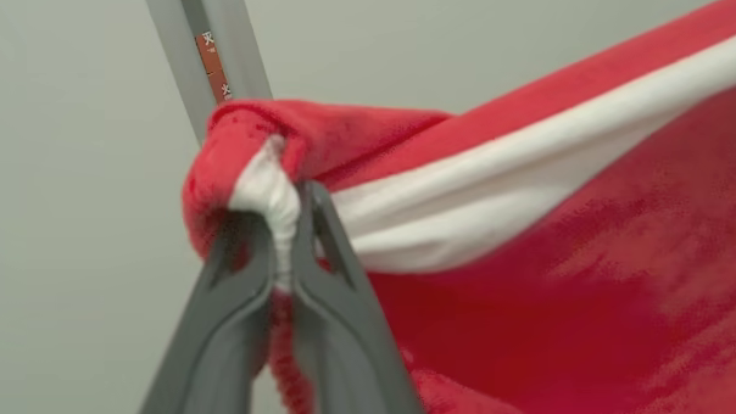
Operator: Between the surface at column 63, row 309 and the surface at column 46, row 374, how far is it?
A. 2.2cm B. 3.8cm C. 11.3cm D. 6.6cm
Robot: D.
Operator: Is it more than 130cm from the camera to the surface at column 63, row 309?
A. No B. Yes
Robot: A.
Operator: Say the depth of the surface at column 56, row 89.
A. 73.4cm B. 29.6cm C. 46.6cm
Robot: C.
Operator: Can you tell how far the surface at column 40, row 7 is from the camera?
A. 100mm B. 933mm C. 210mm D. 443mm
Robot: D.
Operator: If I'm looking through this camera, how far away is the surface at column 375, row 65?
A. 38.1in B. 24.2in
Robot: B.
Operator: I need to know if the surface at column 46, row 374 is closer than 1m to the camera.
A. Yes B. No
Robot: A.
